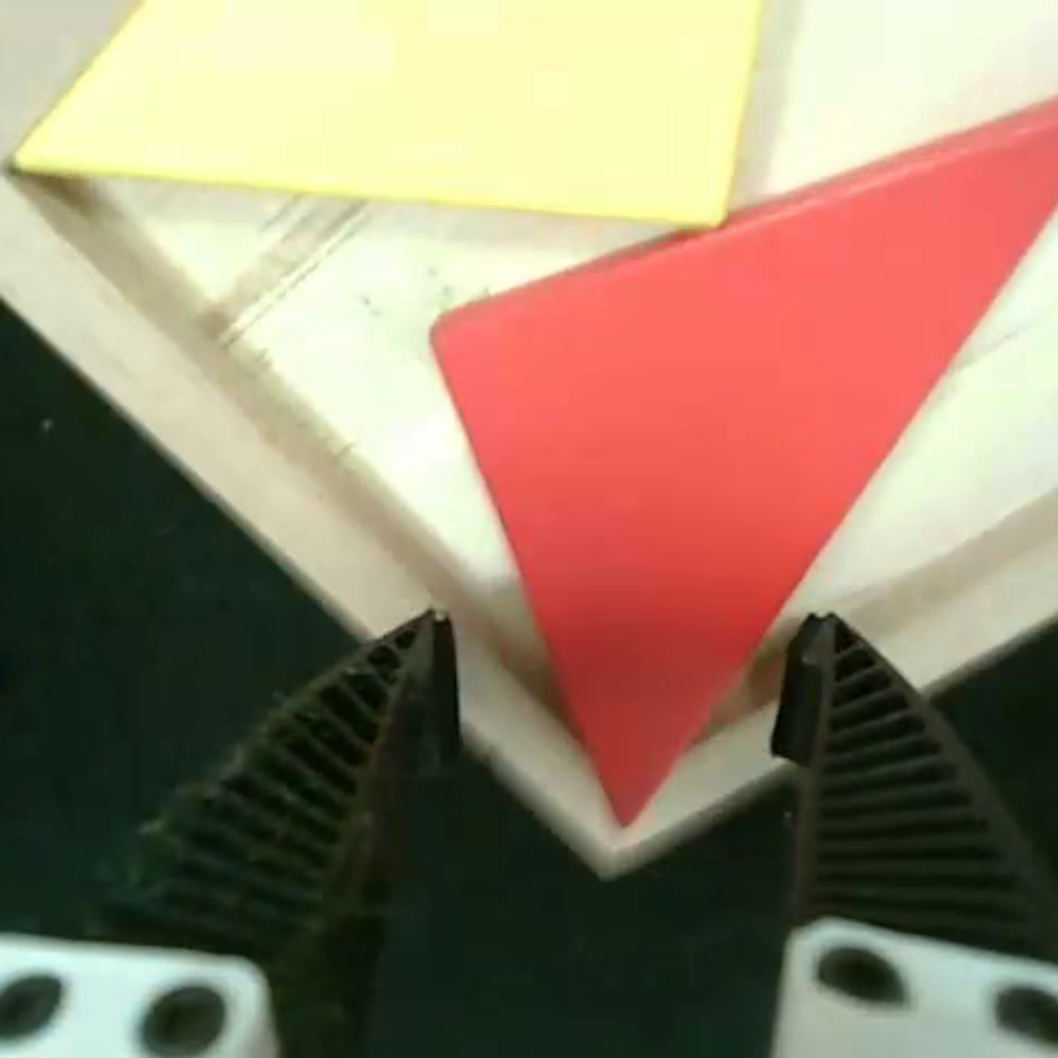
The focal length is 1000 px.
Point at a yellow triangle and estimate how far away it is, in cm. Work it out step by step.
Location: (422, 102)
Endpoints: (49, 113), (743, 113)
Apparent span = 743 − 49 = 694 px
Physical span ≈ 6.9 cm
Distance = focal length × physical span ÷ apparent span = 1000 × 6.9 ÷ 694 = 9.9 cm
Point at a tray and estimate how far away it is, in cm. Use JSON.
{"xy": [159, 287], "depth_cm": 11.2}
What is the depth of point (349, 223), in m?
0.108
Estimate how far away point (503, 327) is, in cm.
10.8
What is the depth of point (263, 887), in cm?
8.6
